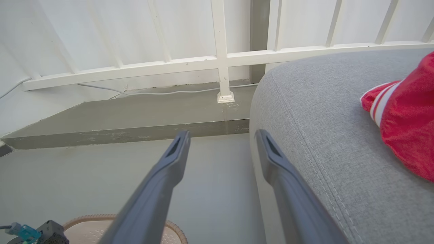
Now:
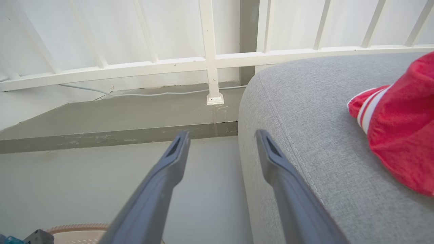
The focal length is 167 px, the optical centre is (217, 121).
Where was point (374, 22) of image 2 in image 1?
[388, 18]
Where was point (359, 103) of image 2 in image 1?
[372, 97]
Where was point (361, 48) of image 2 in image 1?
[374, 45]
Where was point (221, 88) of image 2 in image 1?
[231, 86]
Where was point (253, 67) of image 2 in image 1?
[264, 65]
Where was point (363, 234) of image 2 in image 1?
[376, 219]
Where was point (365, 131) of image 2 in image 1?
[378, 124]
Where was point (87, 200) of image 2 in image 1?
[104, 193]
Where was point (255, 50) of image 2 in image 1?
[265, 48]
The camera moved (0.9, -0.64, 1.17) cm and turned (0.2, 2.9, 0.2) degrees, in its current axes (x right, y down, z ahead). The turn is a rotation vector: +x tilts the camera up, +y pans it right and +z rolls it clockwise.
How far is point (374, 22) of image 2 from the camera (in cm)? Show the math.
Same point in image 1: (388, 18)
Lens distortion: too large to triangulate
Depth by eye ≈ 53.1 cm
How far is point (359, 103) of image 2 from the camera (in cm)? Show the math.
Same point in image 1: (372, 97)
Lens distortion: too large to triangulate
Depth by eye ≈ 15.6 cm
